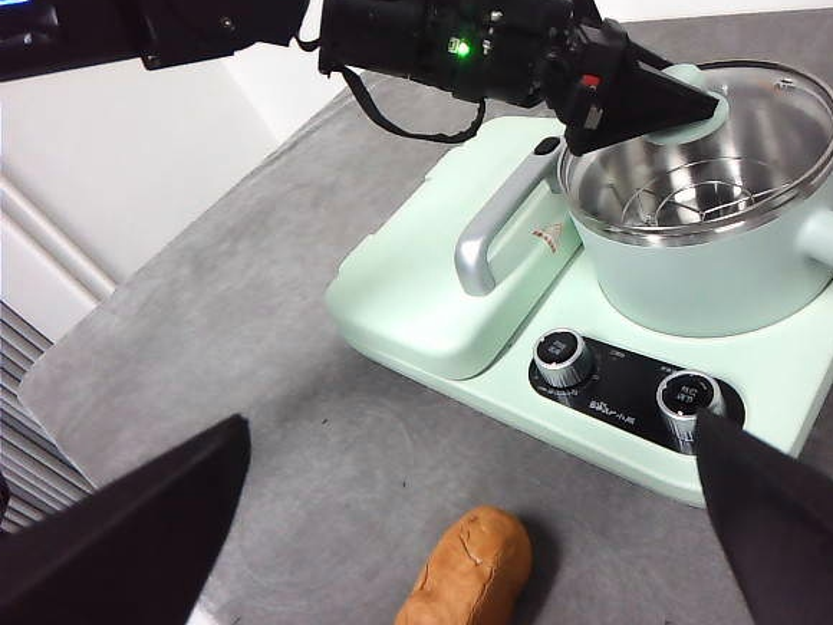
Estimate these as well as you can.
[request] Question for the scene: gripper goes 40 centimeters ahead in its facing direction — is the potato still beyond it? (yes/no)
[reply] No
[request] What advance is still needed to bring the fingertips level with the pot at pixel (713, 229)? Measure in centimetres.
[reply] 21.4
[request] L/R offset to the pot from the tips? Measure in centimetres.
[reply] 12.3 to the right
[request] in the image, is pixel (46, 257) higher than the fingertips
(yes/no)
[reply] Yes
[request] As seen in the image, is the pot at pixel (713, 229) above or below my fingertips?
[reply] Above
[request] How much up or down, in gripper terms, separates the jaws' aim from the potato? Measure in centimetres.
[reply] 20.5 down
